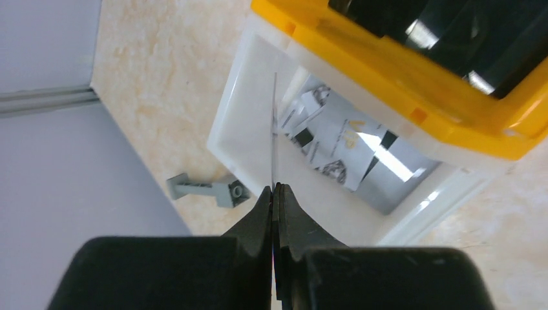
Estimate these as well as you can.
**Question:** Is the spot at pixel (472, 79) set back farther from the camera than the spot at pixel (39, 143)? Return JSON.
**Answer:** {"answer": false}

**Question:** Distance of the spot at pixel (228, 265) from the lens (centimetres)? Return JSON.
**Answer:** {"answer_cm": 3.5}

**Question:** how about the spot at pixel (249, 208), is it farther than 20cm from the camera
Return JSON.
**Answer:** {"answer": true}

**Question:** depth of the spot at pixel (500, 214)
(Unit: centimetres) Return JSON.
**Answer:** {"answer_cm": 19.8}

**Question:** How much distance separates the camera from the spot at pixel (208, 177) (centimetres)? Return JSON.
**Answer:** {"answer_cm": 39.3}

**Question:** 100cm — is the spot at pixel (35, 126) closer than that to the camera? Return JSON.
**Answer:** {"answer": true}

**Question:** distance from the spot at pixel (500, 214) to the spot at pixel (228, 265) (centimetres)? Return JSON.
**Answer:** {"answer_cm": 23.4}

